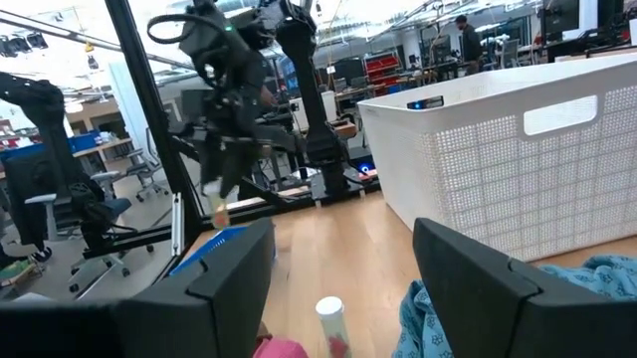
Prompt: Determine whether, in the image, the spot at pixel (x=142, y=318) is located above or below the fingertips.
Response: below

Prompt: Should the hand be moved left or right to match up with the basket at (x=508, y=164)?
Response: right

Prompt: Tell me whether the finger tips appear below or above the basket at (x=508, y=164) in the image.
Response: below

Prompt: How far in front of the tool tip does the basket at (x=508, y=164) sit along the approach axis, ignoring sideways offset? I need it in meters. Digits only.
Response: 0.238

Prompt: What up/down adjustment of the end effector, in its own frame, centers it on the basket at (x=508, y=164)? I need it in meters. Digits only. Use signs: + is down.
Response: 0.054

